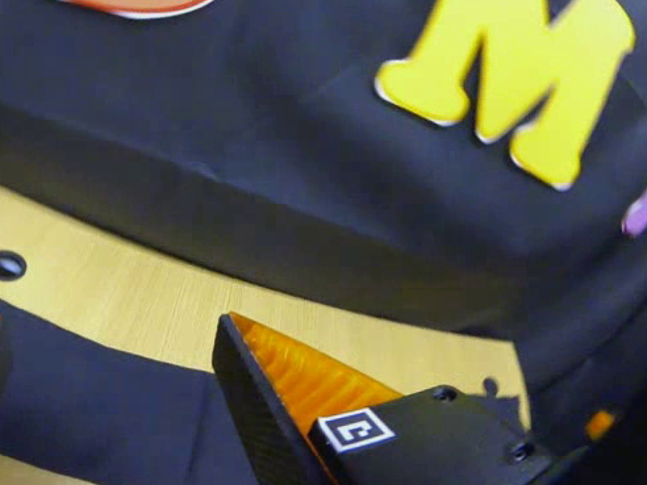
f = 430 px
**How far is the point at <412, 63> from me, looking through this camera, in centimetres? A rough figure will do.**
The point at <412, 63> sits about 40 cm away.

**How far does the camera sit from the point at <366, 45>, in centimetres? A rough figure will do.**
The point at <366, 45> sits about 38 cm away.

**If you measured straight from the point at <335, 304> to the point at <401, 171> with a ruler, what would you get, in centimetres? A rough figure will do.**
Approximately 27 cm.

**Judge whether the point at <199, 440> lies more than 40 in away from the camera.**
nope

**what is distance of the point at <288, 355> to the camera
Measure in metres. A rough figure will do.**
Roughly 0.13 m.

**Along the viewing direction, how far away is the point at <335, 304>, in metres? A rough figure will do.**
It's roughly 0.66 m from the lens.

